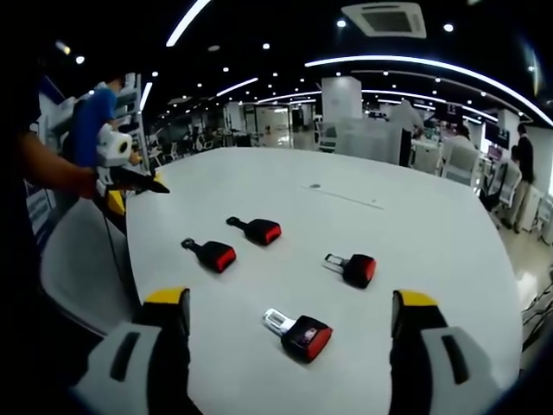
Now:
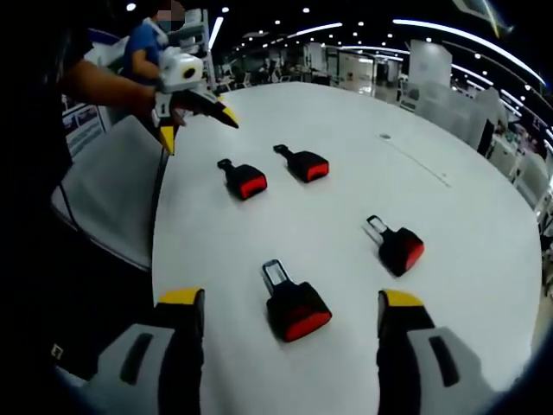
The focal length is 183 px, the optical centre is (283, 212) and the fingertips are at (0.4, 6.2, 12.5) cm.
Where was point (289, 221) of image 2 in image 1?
[265, 279]
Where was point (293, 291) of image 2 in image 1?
[296, 325]
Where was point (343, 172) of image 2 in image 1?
[292, 228]
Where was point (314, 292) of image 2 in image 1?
[312, 319]
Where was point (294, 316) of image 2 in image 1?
[306, 340]
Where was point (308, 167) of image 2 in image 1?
[265, 232]
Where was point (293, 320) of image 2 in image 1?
[306, 343]
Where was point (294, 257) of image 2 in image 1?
[281, 301]
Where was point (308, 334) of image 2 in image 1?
[321, 351]
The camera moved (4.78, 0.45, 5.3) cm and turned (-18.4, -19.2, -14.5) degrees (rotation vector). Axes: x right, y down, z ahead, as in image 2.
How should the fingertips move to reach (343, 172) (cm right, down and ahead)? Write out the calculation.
Same point in image 1: (292, 228)
Lens distortion: too large to triangulate
Depth ≈ 32.1 cm
Right of the camera ≈ 11.2 cm
Down from the camera ≈ -7.4 cm
From the fingertips = (right, down, depth) - fingertips = (11.2, -7.4, 32.1) - (0.4, 6.2, 12.5) = (10.8, -13.6, 19.6) cm
Between the fingers? no
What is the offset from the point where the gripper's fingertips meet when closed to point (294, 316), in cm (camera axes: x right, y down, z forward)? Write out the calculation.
Same point in image 1: (306, 340)
Lens distortion: too large to triangulate
Depth ≈ 13.6 cm
Right of the camera ≈ 0.9 cm
Down from the camera ≈ 8.7 cm
From the fingertips = (right, down, depth) - fingertips = (0.9, 8.7, 13.6) - (0.4, 6.2, 12.5) = (0.5, 2.5, 1.1) cm
Between the fingers? no
